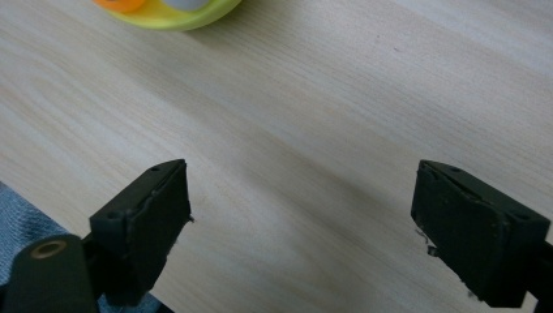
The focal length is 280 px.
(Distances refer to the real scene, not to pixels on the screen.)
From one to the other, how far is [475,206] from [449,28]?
0.09 m

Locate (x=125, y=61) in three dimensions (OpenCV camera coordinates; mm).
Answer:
(-83, -52, 155)

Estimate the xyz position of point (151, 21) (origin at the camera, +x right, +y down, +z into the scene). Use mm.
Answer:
(-46, -50, 104)

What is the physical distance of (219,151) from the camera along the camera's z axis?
0.14 m

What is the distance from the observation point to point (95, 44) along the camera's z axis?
0.522ft

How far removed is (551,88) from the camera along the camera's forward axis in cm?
11.7

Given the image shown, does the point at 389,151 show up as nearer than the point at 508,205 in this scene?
No

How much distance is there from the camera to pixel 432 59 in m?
0.12

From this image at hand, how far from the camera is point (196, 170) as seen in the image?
148 millimetres

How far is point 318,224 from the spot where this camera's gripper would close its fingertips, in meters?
0.04

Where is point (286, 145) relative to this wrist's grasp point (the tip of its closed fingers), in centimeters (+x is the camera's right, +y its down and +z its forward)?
(-0.4, -1.2, 2.6)

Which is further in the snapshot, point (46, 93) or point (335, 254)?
point (46, 93)

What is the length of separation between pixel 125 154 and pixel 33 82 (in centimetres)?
7.6

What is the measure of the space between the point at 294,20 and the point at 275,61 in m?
0.02

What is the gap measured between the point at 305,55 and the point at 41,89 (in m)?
0.16

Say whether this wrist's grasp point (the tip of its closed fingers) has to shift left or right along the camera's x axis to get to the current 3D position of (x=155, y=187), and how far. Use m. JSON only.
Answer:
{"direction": "left", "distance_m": 0.042}

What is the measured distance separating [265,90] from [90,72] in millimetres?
103

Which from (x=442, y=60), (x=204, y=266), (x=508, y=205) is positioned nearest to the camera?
(x=508, y=205)

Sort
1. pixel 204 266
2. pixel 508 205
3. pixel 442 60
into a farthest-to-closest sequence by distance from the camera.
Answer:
pixel 204 266 > pixel 442 60 > pixel 508 205

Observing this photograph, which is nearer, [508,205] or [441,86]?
[508,205]

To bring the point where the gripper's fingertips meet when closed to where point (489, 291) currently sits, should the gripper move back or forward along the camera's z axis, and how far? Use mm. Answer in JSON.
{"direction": "back", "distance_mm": 48}

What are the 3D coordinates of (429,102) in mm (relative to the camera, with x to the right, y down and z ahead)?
(69, -24, 126)

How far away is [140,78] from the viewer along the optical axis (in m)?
0.15

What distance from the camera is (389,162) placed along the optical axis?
0.425 ft

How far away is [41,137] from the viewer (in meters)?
0.17

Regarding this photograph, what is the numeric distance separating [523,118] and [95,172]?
0.21m

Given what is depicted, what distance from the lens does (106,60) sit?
0.518ft
